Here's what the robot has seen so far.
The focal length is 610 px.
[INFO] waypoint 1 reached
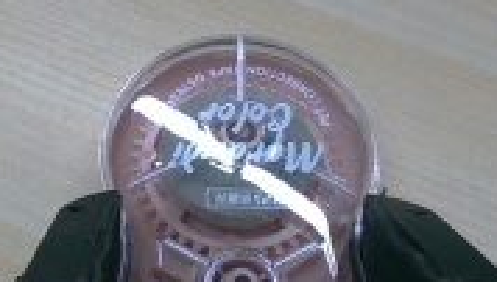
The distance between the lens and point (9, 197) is 12.5 cm.
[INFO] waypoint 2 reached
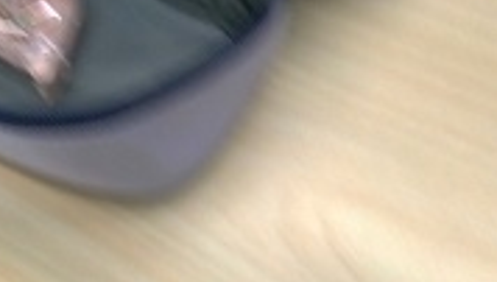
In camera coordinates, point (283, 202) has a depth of 19.9 cm.
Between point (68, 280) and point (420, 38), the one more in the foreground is point (68, 280).
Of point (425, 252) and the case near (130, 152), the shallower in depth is the case near (130, 152).
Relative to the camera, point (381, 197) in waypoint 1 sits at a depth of 9.6 cm.
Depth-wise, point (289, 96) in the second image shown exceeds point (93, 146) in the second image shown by 6.2 cm.
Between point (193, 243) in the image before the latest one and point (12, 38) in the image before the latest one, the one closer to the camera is point (193, 243) in the image before the latest one.
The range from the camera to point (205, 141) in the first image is 10.1 cm.
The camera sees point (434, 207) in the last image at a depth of 20.3 cm.
